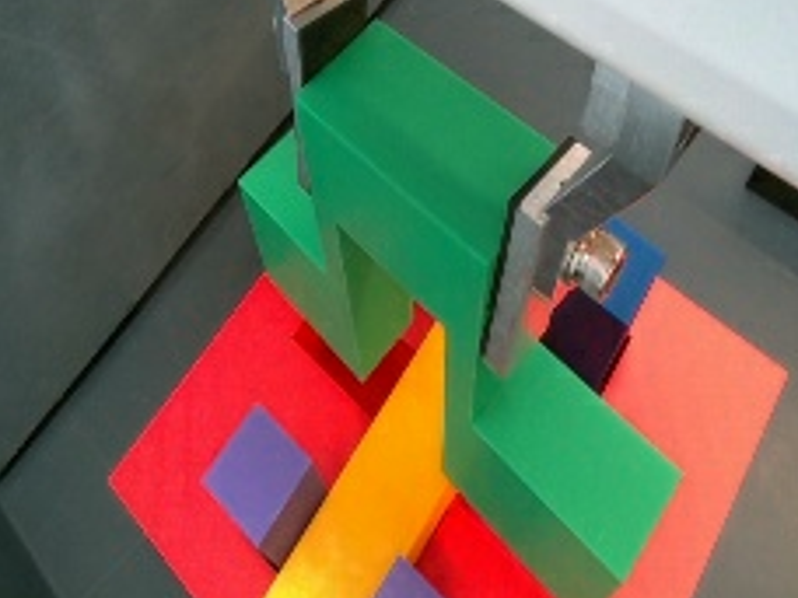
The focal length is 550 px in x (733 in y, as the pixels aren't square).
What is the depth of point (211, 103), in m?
0.364
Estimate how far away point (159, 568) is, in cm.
30.1
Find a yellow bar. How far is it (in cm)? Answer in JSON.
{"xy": [393, 491], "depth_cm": 22.0}
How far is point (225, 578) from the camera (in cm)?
24.2
